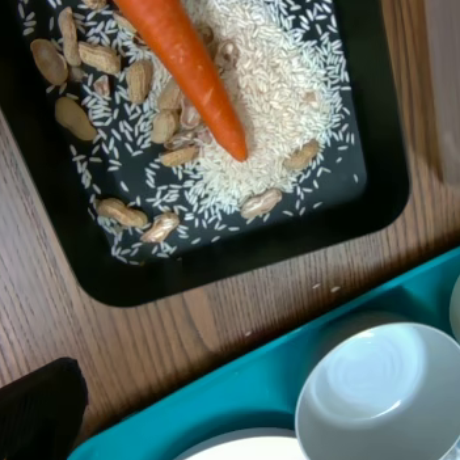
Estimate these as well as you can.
alignment offset from the gripper's centerline to the teal tray located at 244,396 ... left: 3.0 cm / down: 16.3 cm
alignment offset from the gripper's centerline to the carrot located at 174,34 ... left: 5.4 cm / up: 6.8 cm
fingers to the carrot located at 174,34 forward along the approach axis ... 15.2 cm
fingertips to the black tray located at 125,285 along approach axis ... 13.4 cm
the black tray located at 125,285 left or right of hand ... left
